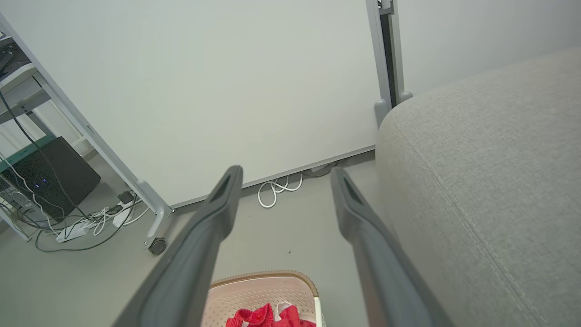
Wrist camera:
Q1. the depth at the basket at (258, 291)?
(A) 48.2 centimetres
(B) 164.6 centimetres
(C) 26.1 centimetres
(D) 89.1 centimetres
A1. (A) 48.2 centimetres

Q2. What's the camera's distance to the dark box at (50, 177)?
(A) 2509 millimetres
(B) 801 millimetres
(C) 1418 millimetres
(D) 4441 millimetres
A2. (C) 1418 millimetres

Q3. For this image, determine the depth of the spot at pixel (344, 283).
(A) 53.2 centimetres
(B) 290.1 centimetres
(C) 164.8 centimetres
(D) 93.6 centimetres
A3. (A) 53.2 centimetres

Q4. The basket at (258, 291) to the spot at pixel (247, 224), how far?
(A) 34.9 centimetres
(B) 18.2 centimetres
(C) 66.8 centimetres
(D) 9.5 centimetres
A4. (A) 34.9 centimetres

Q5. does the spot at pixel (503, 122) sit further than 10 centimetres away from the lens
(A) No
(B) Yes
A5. (B) Yes

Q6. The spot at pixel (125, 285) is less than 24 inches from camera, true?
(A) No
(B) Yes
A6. (A) No

